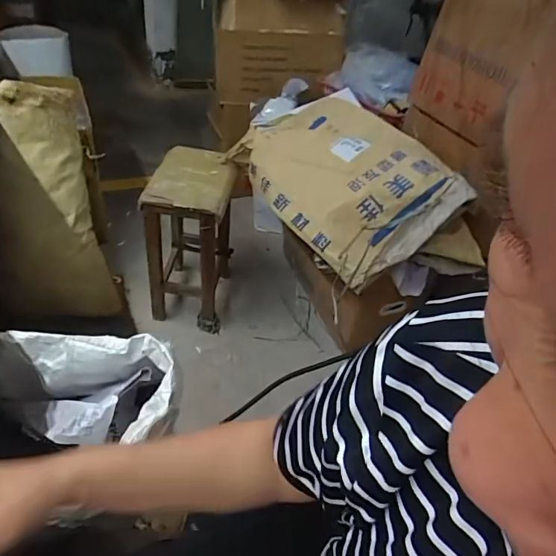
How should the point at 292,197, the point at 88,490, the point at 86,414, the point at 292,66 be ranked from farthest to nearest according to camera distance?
the point at 292,66 → the point at 292,197 → the point at 86,414 → the point at 88,490

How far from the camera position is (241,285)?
1.799 meters

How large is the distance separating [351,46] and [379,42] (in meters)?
0.300

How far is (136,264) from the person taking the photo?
181.9cm

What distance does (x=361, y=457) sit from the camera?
28.8 centimetres

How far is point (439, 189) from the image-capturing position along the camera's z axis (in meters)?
1.159

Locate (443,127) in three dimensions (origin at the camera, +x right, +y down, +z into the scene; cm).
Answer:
(54.9, -50.2, 144.6)

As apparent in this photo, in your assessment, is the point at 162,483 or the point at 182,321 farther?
the point at 182,321

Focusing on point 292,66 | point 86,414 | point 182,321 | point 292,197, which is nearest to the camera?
point 86,414

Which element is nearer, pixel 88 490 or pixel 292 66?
pixel 88 490

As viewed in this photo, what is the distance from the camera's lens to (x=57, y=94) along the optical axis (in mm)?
1335

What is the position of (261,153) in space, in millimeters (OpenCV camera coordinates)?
(-49, -379, 1329)

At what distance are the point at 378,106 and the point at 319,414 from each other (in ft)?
5.330

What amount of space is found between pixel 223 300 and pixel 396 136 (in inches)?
33.80

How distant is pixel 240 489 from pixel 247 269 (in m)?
1.486

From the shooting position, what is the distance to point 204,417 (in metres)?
1.439

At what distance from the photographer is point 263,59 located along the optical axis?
6.681 feet

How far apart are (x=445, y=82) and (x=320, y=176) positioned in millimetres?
616

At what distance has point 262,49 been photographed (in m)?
2.021

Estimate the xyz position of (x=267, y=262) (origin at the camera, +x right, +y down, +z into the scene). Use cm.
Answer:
(-4.8, -6.8, 194.1)

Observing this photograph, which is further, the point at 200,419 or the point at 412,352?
the point at 200,419

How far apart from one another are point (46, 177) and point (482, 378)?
138.6cm

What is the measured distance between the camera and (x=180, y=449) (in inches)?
15.30
